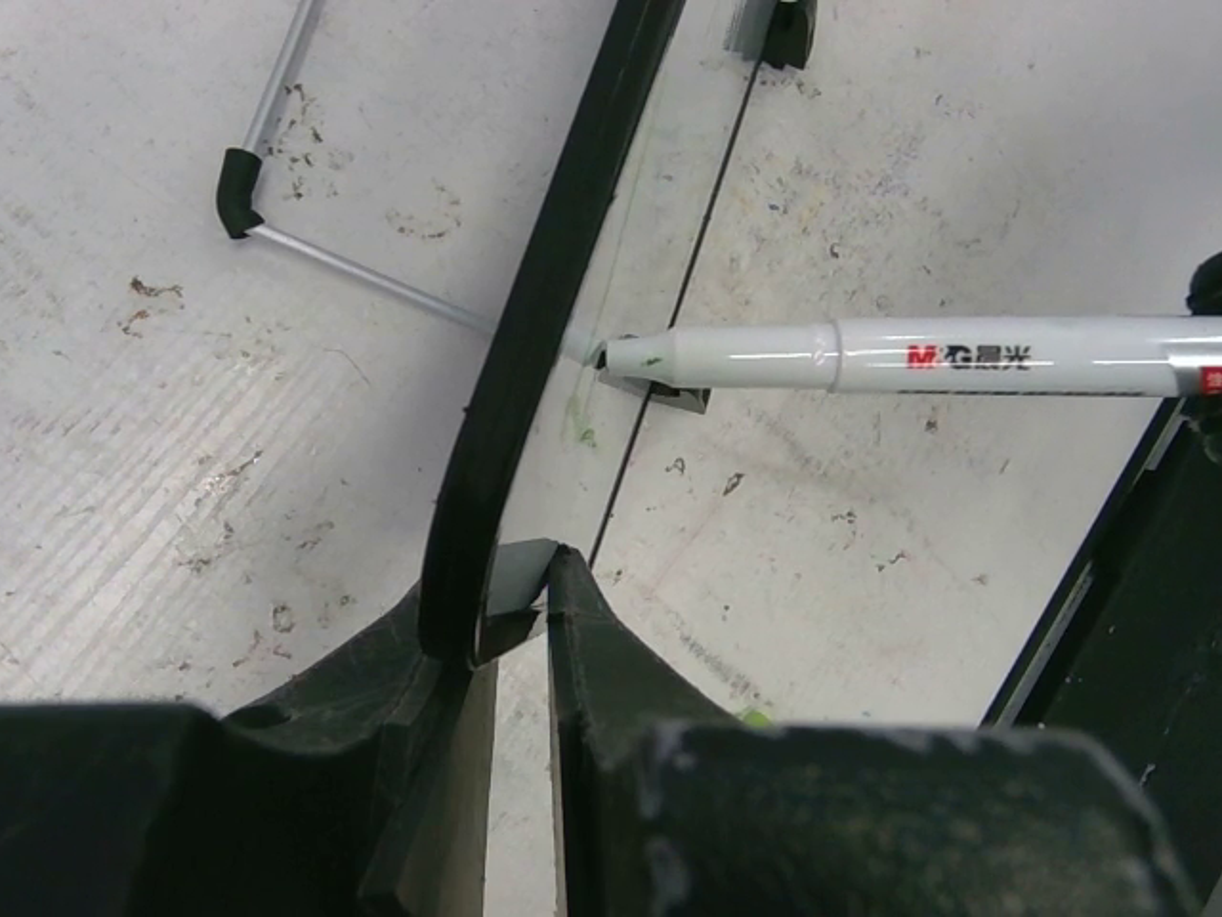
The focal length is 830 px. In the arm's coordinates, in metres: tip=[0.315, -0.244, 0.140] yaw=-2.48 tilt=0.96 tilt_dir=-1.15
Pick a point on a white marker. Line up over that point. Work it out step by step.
White marker: at (1159, 358)
Spot straight below the gripper: (410, 531)
Gap right in the image ~ 0.064 m
Gap up in the image ~ 0.029 m
Image right, in the arm's axes = (cos(yaw), sin(yaw)) = (cos(-2.48), sin(-2.48)) = (-0.789, -0.614)
Image up, in the arm's axes = (-sin(yaw), cos(yaw)) = (0.614, -0.789)
Move = gap right * image right + gap up * image up = 0.064 * (-0.789, -0.614) + 0.029 * (0.614, -0.789) = (-0.033, -0.062) m
New position = tip + move = (0.315, -0.244) + (-0.033, -0.062) = (0.282, -0.306) m
Length of the move = sqrt((-0.033)**2 + (-0.062)**2) = 0.070 m
Already lined up (within 0.02 m)? 0.070 >= 0.02, so no
